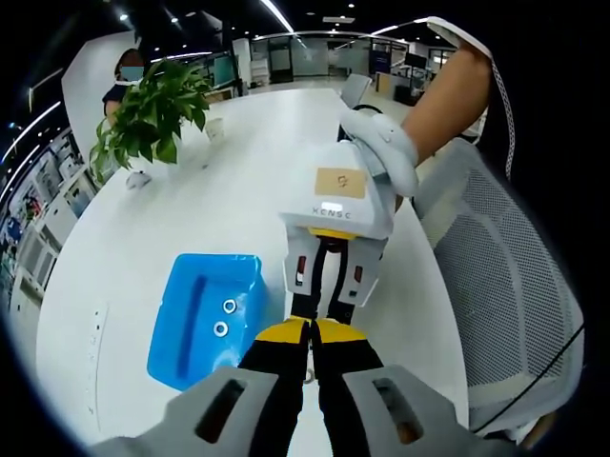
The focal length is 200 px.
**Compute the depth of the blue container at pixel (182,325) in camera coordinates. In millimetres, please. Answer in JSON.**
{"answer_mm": 202}

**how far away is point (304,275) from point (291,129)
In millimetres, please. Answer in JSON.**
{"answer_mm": 599}

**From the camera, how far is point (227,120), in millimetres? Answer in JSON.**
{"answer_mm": 807}

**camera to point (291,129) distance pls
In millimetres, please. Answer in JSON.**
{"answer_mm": 628}

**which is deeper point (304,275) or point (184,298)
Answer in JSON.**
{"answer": "point (184,298)"}

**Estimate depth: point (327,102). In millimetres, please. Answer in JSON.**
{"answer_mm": 922}

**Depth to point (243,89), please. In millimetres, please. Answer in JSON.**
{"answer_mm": 1349}

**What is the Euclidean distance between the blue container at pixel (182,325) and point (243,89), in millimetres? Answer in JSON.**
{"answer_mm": 1799}

